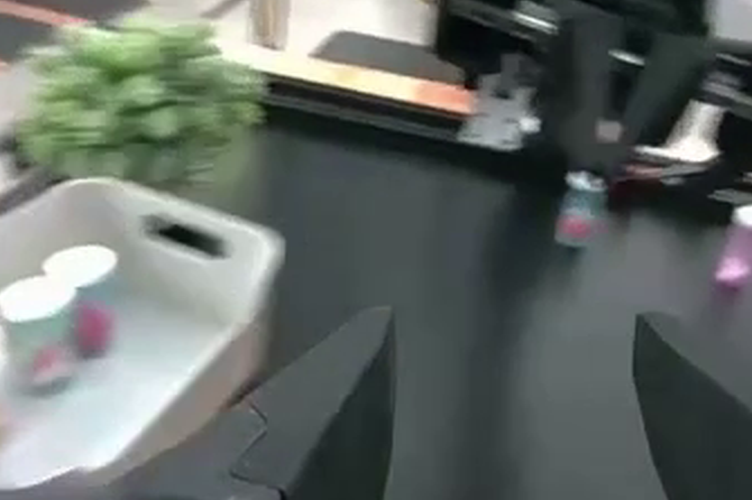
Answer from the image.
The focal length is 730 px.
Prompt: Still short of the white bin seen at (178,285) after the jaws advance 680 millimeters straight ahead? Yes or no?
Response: no

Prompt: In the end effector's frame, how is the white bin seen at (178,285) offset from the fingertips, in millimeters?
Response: 177 to the left; 135 down; 299 forward

